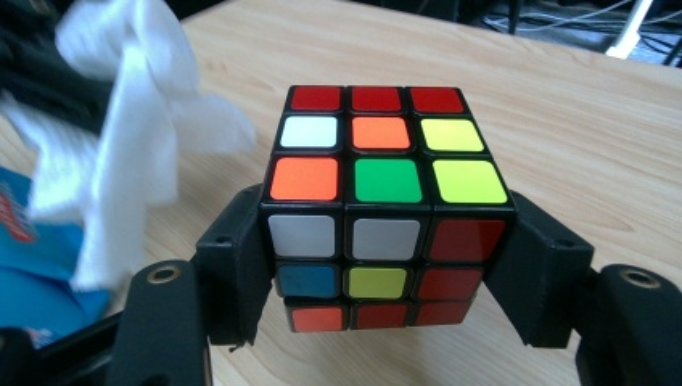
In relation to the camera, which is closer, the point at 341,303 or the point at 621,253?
the point at 341,303

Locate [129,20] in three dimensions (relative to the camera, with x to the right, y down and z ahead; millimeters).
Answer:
(-67, -55, 110)

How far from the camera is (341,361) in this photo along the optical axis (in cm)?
15.3

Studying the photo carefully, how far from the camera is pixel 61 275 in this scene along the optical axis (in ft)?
0.498

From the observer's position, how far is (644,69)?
277 mm

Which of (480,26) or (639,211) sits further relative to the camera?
(480,26)

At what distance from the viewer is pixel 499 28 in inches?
62.14

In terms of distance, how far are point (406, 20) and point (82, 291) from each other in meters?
0.382

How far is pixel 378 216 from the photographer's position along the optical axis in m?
0.075

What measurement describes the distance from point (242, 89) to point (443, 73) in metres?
0.181

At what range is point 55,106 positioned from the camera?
0.371 ft

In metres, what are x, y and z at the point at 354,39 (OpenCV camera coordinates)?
(0.015, -0.162, 0.368)

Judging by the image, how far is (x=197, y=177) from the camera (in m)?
0.246

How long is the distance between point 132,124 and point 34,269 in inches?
3.31

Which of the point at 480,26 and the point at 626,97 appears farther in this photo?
the point at 480,26

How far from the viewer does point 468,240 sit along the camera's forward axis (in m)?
0.080

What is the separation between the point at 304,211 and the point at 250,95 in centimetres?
26.6

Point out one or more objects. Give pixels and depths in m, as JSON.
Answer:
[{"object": "scrambled puzzle cube", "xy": [385, 213], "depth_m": 0.074}]
